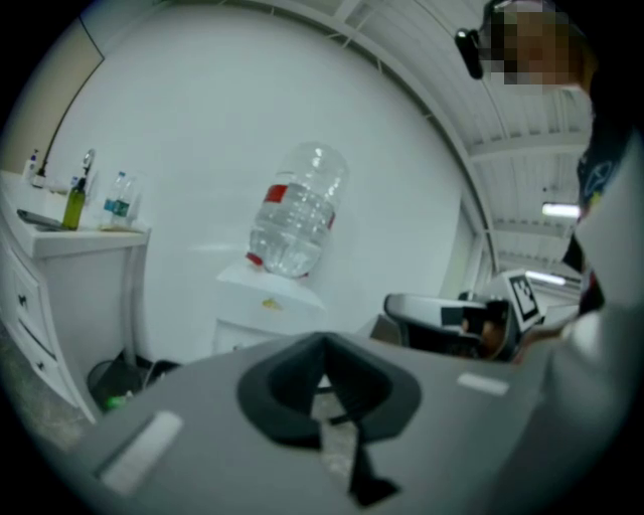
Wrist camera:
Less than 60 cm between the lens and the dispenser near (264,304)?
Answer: Yes
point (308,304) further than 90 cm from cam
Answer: No
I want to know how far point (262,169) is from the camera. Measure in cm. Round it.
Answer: Roughly 60 cm from the viewpoint.
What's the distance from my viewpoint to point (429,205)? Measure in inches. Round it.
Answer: I'd estimate 44 in.
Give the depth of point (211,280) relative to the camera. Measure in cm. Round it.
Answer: Approximately 57 cm.
